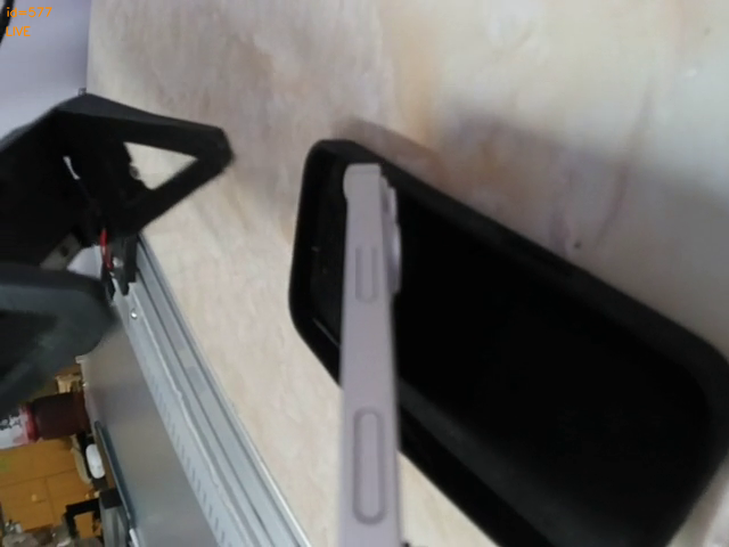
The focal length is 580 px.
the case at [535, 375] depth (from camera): 133 mm
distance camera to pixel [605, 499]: 119 mm
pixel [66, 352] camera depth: 153 mm
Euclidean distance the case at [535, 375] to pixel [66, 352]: 126 mm
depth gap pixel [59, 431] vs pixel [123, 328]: 363 mm
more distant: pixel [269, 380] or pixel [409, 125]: pixel [269, 380]
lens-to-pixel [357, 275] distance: 102 mm
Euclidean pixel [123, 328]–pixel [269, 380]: 325 mm
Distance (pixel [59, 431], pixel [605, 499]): 988 mm
